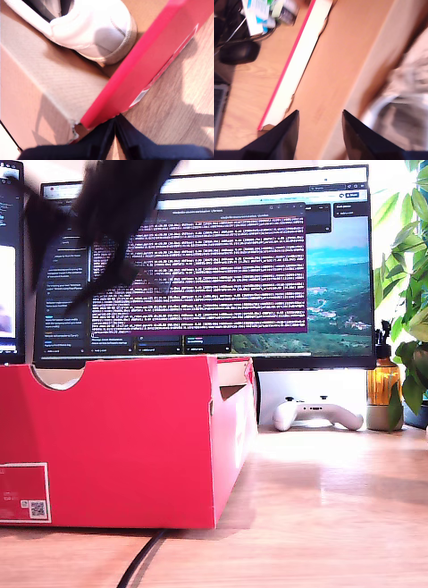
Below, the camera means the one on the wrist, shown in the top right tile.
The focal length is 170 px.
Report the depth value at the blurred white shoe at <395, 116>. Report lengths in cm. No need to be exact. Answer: Approximately 27 cm
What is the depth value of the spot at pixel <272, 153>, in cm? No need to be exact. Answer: Approximately 8 cm
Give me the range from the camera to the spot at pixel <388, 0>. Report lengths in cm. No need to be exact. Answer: Approximately 21 cm
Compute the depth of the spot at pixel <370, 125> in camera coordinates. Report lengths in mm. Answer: Approximately 264 mm
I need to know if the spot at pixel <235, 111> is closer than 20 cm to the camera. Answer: No
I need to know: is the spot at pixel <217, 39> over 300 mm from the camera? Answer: Yes
